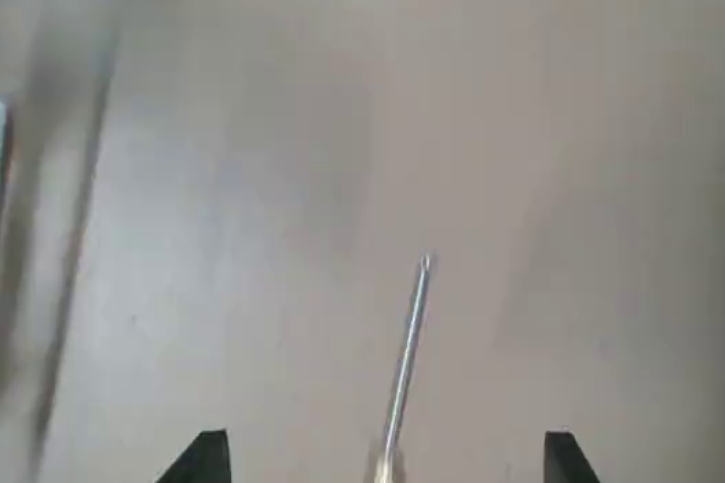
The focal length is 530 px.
How far forward along the gripper's pointing direction does the test tube brush at <398, 408> sit relative to the gripper's fingertips, in cm? Tell me briefly.
=> The test tube brush at <398, 408> is 11.2 cm ahead.
hand lined up w/ the test tube brush at <398, 408> to within 5 cm? (Y/N)
=> Y
